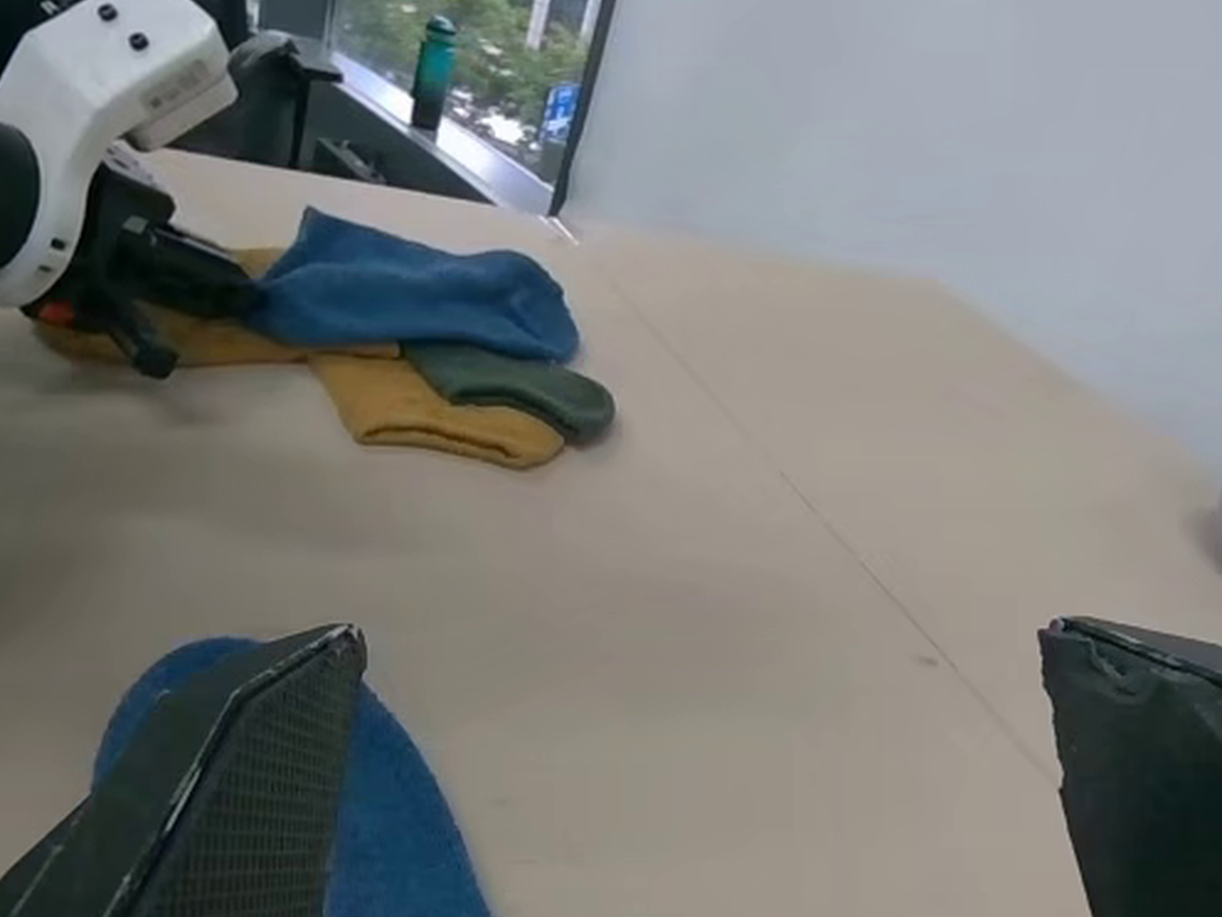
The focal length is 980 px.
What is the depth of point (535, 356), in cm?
47.5
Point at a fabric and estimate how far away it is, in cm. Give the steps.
Position in the image: (353, 284)
Edges: (268, 269), (577, 335)
Span in the image = √((577 − 268)² + (335 − 269)²) = 316 px
Real span ≈ 15.3 cm
Distance from the camera = focal length × real span ÷ span in the image = 980 × 15.3 ÷ 316 = 47.4 cm
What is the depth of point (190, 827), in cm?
6.3
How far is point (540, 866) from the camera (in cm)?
24.0
